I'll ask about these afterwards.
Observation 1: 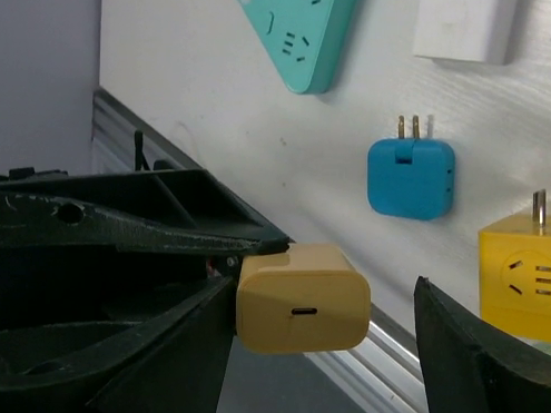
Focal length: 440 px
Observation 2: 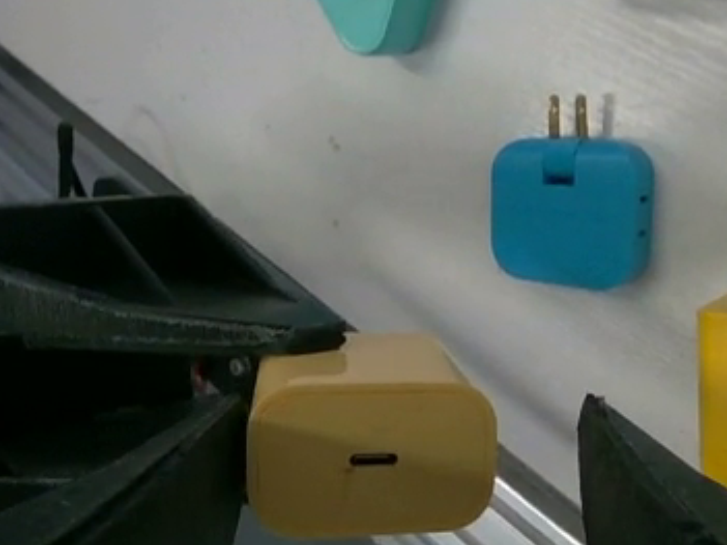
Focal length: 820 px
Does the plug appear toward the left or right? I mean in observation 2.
Right.
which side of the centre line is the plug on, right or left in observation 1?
Right.
